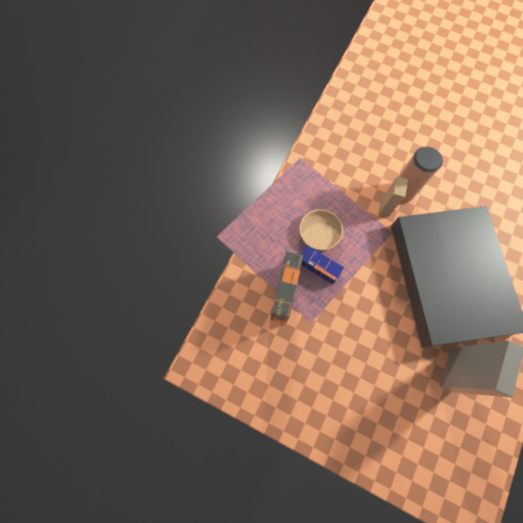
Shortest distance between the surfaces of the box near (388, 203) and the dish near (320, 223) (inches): 3
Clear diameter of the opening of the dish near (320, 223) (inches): 3
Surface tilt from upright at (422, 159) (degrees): 89
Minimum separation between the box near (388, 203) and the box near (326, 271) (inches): 6
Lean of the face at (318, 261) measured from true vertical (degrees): 90
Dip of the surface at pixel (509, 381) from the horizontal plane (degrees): 0
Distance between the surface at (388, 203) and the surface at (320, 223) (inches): 5
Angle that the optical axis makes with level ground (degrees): 73
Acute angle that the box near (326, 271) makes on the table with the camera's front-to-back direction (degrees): 58
